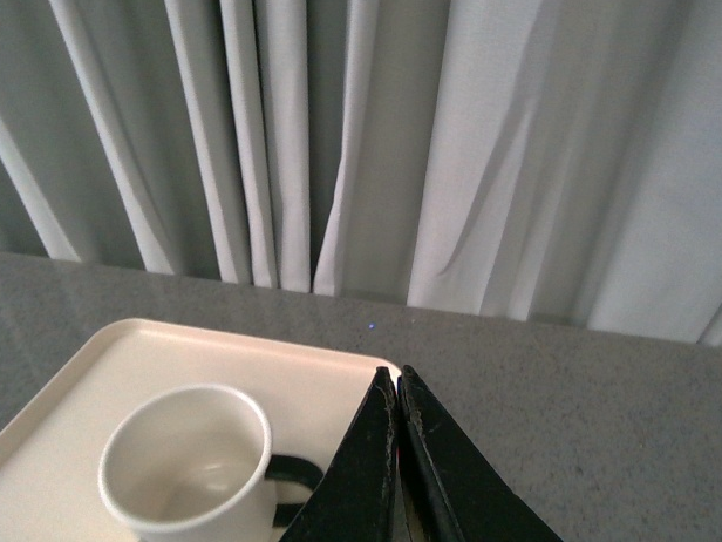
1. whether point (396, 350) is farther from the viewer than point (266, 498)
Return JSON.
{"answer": true}
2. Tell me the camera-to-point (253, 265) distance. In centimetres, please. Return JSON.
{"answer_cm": 52.0}
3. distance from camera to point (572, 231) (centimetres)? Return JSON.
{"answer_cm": 43.1}
